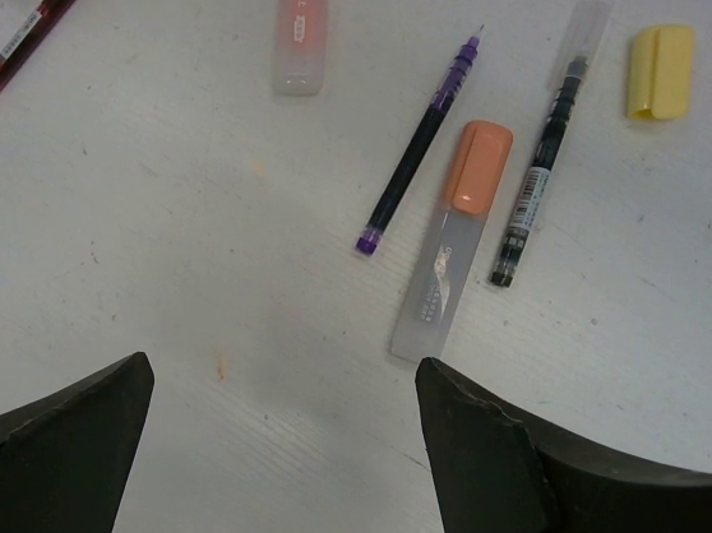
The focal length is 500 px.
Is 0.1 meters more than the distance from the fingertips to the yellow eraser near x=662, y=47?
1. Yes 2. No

2

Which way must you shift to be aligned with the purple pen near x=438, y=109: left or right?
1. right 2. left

1

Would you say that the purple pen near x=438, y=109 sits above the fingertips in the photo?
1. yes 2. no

1

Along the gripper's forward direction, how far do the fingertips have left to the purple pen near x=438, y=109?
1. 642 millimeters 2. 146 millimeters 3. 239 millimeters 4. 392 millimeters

2

